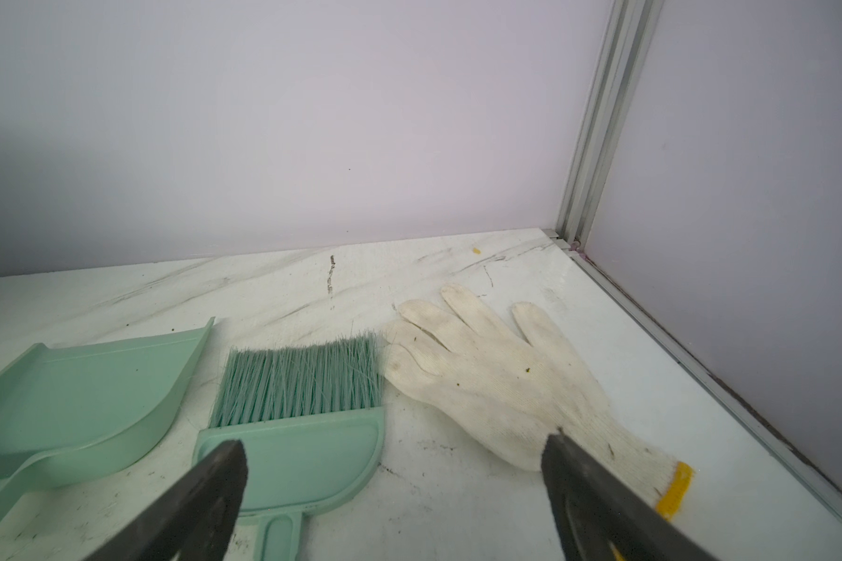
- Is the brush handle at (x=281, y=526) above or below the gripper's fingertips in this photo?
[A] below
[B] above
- [A] below
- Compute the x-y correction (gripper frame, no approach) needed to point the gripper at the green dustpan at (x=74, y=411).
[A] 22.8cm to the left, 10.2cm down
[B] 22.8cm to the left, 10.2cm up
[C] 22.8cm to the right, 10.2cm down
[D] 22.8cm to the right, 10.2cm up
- [A] 22.8cm to the left, 10.2cm down
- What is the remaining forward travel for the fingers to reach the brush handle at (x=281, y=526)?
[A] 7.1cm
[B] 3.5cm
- [B] 3.5cm
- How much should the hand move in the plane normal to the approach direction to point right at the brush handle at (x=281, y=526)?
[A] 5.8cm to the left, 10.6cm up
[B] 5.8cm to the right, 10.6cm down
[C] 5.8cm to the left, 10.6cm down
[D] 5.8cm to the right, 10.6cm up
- [C] 5.8cm to the left, 10.6cm down
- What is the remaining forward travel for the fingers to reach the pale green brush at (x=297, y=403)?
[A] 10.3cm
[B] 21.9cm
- [A] 10.3cm
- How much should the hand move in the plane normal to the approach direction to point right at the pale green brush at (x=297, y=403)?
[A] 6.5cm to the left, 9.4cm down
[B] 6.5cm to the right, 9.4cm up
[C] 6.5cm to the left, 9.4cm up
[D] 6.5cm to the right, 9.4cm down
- [A] 6.5cm to the left, 9.4cm down
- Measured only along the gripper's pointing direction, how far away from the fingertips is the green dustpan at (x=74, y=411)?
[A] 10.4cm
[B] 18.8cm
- [A] 10.4cm
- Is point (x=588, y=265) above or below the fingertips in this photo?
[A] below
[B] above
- [B] above
